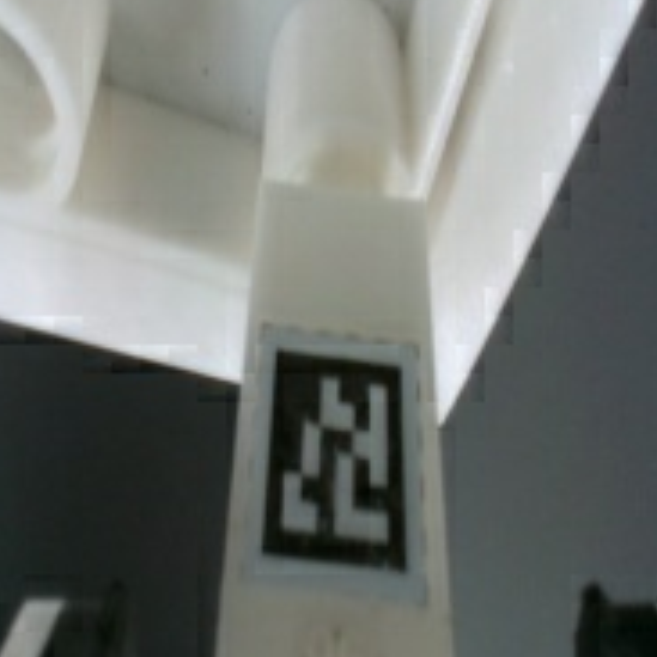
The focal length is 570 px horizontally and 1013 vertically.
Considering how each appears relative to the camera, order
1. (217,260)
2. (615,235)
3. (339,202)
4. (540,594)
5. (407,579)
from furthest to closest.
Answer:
(540,594), (615,235), (217,260), (339,202), (407,579)

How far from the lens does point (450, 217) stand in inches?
4.63

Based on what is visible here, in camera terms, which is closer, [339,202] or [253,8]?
[339,202]

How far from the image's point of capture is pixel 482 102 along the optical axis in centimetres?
10.5

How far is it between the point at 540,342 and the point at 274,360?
12.1 centimetres

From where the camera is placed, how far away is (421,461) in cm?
8.5

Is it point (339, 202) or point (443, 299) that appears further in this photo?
point (443, 299)

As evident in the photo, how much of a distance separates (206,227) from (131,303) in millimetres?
21

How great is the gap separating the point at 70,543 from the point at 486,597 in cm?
19.0

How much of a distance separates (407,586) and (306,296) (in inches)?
1.25

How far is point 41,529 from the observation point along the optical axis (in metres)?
0.239

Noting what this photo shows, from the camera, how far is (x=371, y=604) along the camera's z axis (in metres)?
0.076

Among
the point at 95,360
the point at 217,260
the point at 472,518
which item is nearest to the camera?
the point at 217,260

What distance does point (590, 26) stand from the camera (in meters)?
0.098

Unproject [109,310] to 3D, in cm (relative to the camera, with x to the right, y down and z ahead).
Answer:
(-5.2, -0.2, 13.3)

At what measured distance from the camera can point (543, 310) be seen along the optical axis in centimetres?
17.7

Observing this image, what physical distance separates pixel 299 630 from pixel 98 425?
15.2 cm

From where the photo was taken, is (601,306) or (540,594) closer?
(601,306)

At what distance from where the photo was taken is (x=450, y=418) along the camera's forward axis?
8.00 inches

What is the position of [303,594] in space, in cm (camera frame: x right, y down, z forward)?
(-0.3, 2.0, 7.6)

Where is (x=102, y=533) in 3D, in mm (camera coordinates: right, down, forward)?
(-97, 49, 241)

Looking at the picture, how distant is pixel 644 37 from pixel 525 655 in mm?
217

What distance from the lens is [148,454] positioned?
21.3 cm
